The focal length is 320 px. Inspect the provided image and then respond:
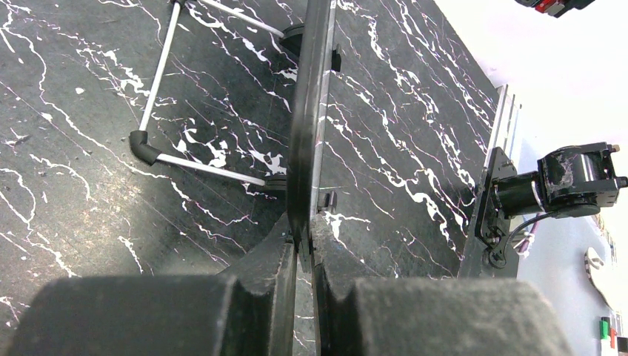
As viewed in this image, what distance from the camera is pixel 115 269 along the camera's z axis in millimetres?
200

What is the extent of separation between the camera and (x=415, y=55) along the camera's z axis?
19.08 inches

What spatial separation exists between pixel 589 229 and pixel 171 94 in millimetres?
942

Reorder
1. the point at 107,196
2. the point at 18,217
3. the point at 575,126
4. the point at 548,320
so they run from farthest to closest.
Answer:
the point at 575,126, the point at 107,196, the point at 18,217, the point at 548,320

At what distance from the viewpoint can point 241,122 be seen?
0.917ft

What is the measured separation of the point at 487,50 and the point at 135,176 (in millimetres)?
665

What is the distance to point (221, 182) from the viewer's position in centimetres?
25.5

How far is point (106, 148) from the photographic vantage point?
0.214 metres

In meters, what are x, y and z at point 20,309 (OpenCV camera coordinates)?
(-0.155, 0.069, 0.171)

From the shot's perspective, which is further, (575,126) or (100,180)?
(575,126)

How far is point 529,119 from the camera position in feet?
2.262

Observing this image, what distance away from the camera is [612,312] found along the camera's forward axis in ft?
2.284

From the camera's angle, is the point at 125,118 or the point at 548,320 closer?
the point at 548,320

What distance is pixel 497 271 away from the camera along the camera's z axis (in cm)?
46.3

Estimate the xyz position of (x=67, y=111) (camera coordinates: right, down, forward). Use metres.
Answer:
(-0.157, -0.045, 0.206)

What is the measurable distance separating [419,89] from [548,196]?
230mm

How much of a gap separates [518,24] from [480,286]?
0.706 metres

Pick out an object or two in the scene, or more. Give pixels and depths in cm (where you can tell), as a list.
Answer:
- thin wire stand (159,156)
- board (307,111): 8.6 cm
